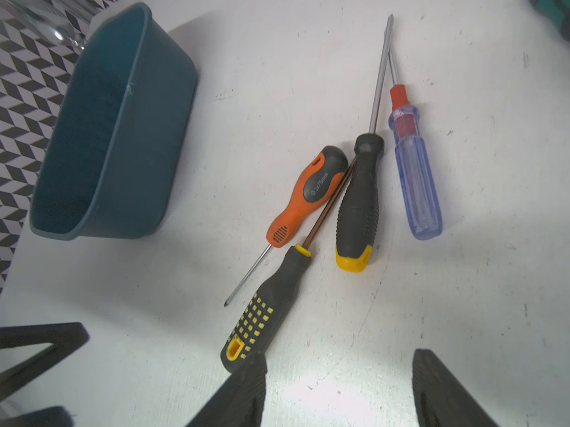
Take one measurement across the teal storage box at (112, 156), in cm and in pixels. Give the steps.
Real size ≈ 20.6 cm
Endpoints: (89, 235), (153, 20)
Size in the image = √((153 - 89)² + (235 - 20)²) = 224 px
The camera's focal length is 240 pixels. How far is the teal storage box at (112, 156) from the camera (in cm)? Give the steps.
Distance = focal length · real size / size in the image = 240 · 20.6 / 224 = 22.1 cm
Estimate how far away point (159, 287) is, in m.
0.249
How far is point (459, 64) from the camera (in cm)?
16.1
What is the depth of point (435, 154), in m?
0.156
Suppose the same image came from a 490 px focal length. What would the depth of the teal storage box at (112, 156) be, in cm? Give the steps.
Distance = focal length · real size / size in the image = 490 · 20.6 / 224 = 45.1 cm
